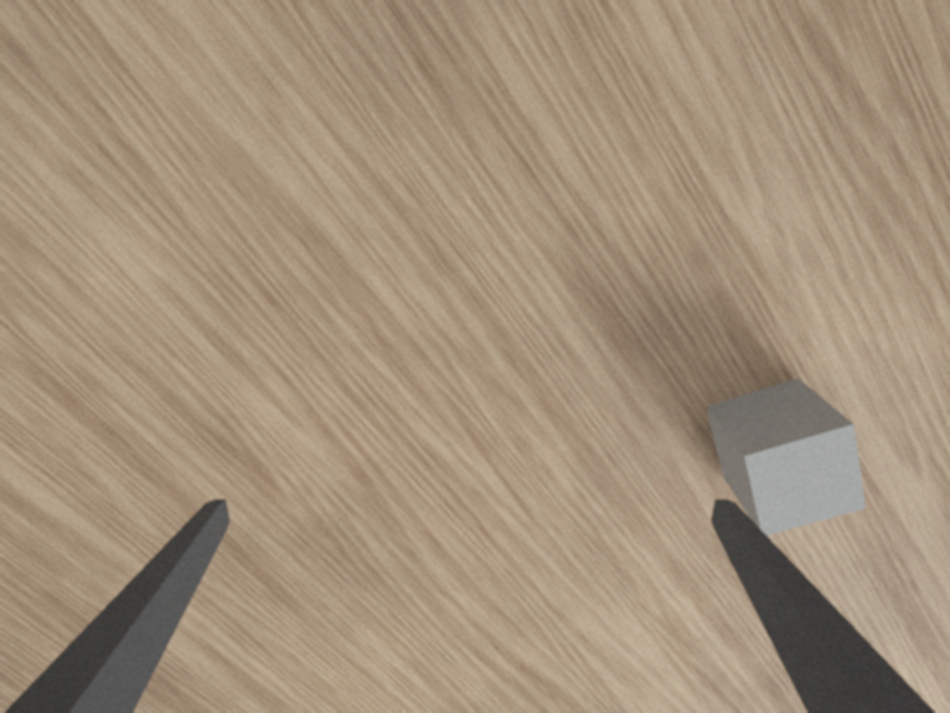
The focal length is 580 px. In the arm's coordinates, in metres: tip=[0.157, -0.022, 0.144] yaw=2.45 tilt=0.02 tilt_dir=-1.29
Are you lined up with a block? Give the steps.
Block: at (787, 456)
Where the gripper would land: (474, 350)
Gap right in the picture ≈ 0.071 m
Gap up in the picture ≈ -0.017 m
Picture right, in the arm's axes = (cos(yaw), sin(yaw)) = (cos(2.45), sin(2.45)) = (-0.770, 0.638)
Picture up, in the arm's axes = (-sin(yaw), cos(yaw)) = (-0.638, -0.770)
Move = gap right × picture right + gap up × picture up = 0.071 × (-0.770, 0.638) + (-0.017) × (-0.638, -0.770) = (-0.044, 0.058) m
Goal = tip + move = (0.157, -0.022) + (-0.044, 0.058) = (0.113, 0.036) m
Length of the move = √((-0.044)² + 0.058²) = 0.073 m
Lined up (within 0.02 m)? 0.073 ≥ 0.02, so no
